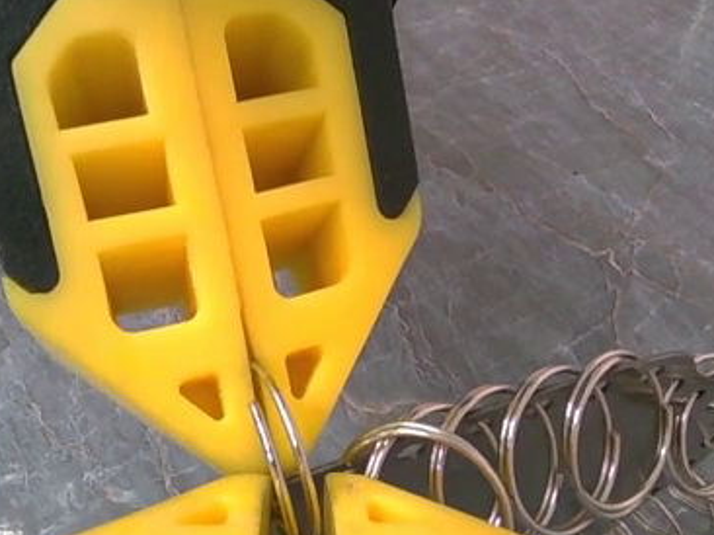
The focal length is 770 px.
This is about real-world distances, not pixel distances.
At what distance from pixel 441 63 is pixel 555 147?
0.08 m

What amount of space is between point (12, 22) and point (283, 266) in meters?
0.05

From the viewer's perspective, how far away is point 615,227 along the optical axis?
32.3 cm

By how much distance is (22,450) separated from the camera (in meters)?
0.25

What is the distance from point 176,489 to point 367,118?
0.18m

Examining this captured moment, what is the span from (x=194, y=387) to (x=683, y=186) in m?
0.30

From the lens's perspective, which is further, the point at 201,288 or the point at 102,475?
the point at 102,475

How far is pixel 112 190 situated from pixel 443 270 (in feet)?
0.73

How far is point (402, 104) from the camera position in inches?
3.83

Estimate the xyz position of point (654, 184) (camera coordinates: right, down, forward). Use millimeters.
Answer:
(129, -37, 341)

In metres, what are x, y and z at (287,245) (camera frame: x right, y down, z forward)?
(-0.009, -0.003, 0.102)

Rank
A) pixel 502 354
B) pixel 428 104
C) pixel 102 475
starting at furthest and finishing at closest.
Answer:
pixel 428 104 → pixel 502 354 → pixel 102 475

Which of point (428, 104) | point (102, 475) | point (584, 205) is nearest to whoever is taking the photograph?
point (102, 475)

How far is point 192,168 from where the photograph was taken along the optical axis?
87 mm

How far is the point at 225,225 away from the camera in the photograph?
0.09m

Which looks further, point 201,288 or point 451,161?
point 451,161

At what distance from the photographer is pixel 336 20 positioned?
0.305ft

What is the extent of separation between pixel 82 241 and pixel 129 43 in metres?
0.02

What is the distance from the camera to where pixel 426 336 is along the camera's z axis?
28.3 centimetres

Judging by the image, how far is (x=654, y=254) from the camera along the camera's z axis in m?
0.31

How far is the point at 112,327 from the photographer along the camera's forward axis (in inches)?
3.40

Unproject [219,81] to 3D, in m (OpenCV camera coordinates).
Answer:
(-0.016, -0.022, 0.088)

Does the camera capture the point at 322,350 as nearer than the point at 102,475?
Yes
